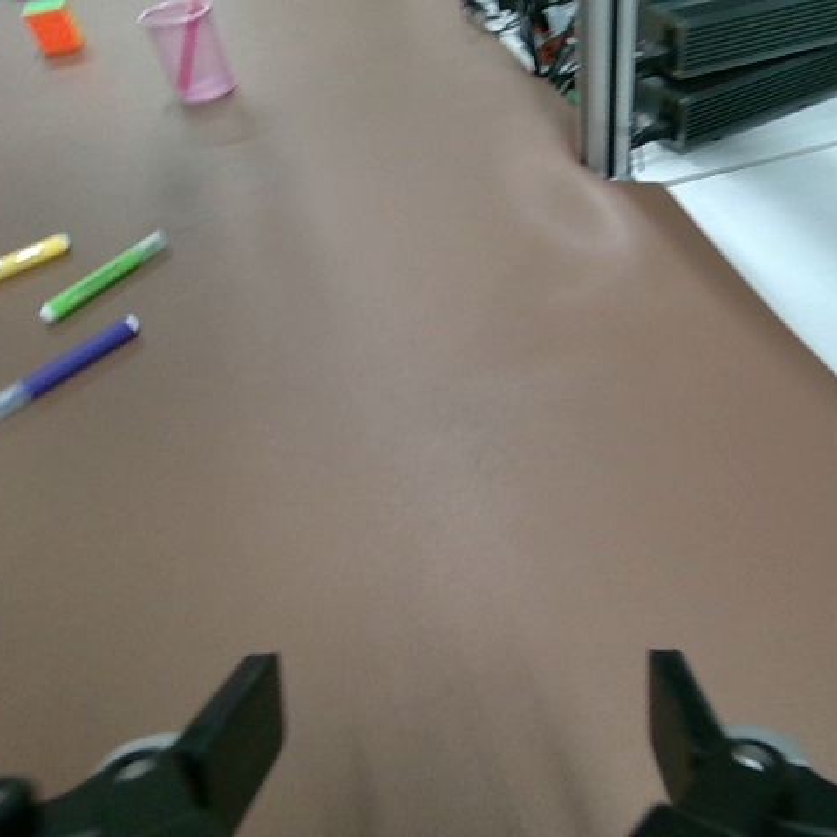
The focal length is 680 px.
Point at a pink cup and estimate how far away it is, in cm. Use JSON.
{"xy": [210, 82], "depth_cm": 87.2}
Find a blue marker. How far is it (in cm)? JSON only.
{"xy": [58, 370], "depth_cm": 52.3}
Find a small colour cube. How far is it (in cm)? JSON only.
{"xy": [54, 30], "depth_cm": 104.9}
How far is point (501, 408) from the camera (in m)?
0.469
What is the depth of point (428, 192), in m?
0.674
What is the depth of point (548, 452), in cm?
43.9
